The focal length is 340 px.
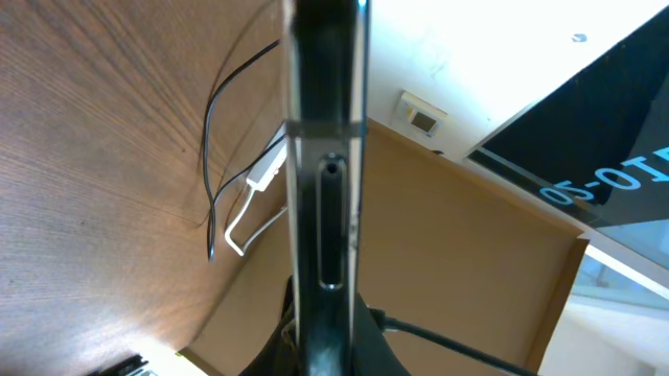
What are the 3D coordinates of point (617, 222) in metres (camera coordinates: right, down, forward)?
(0.719, 0.087, 0.855)

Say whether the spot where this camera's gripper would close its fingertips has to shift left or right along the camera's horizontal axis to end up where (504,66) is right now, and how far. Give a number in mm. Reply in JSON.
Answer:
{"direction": "right", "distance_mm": 300}

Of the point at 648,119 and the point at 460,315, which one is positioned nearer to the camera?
the point at 648,119

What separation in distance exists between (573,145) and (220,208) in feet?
2.281

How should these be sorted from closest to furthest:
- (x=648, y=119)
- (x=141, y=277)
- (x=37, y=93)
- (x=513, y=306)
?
(x=37, y=93) → (x=141, y=277) → (x=648, y=119) → (x=513, y=306)

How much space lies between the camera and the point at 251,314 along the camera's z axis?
0.894m

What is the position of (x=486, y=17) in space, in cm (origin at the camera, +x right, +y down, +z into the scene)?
(23.7, -26.9, 52.6)

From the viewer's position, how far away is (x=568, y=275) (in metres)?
0.884

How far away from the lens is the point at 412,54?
2.291ft

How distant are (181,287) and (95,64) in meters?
0.452

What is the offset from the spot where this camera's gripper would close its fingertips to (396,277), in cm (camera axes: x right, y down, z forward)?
(16.0, 19.6, 78.5)

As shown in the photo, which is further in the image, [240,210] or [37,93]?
[240,210]

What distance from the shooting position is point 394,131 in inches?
40.30

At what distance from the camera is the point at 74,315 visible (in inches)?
13.34

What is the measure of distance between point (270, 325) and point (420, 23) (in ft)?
2.572

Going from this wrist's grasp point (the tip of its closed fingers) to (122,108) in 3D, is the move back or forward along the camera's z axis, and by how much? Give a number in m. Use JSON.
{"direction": "forward", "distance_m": 0.156}

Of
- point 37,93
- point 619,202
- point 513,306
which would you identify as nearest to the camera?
point 37,93

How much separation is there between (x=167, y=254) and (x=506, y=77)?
0.634 metres

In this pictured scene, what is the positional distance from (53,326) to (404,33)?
0.680 meters

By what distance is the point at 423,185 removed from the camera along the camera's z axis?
0.963 m

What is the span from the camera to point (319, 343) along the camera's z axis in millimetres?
68

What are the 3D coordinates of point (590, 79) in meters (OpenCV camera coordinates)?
(0.404, -0.173, 0.532)

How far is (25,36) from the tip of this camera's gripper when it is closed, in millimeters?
206

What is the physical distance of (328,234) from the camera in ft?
0.198

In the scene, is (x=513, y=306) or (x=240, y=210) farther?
(x=513, y=306)

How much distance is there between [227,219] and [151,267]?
17.6 centimetres

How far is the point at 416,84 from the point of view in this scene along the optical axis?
78.1 cm
